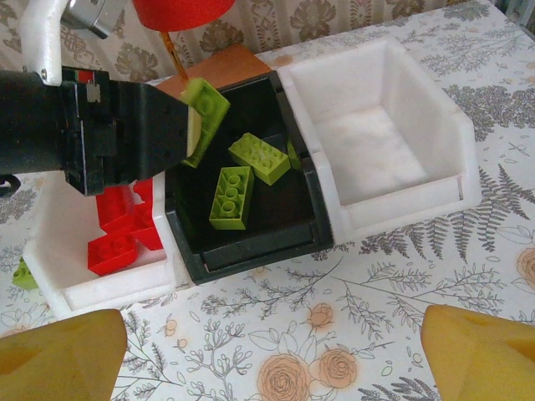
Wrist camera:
For the lime green brick at (x=199, y=95) to end up at the red lego at (x=114, y=251), does it shift right or left?
Answer: left
i'm wondering: would 490 mm forward take the fingertips past the red lego at (x=114, y=251)?
Answer: yes
The lime green brick at (x=199, y=95) remains still. In the picture, must the red lego at (x=114, y=251) travel down or up to get to it?
Answer: up
hey, is the black container at (x=288, y=225) to the right of the gripper right now?
Answer: yes
In the displayed image, does the lime green brick at (x=199, y=95) lie down or up relative to the black container at (x=288, y=225)?
Answer: up
